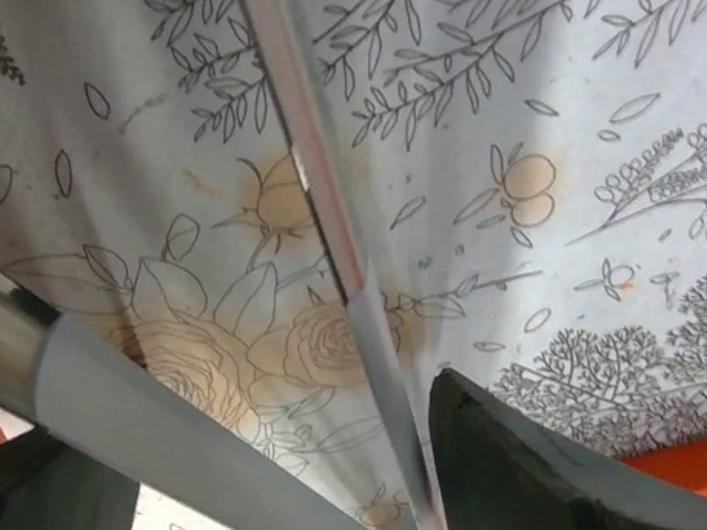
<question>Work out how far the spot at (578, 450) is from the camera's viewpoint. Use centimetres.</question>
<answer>Roughly 9.8 cm from the viewpoint.</answer>
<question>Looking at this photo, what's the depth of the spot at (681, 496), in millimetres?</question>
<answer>It's 80 mm away.</answer>
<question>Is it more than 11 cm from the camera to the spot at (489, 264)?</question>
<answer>yes</answer>
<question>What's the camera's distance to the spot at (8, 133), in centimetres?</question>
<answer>About 10.9 cm from the camera.</answer>
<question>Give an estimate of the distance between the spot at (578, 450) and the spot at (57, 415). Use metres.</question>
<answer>I get 0.073 m.</answer>
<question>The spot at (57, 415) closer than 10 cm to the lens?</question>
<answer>yes</answer>
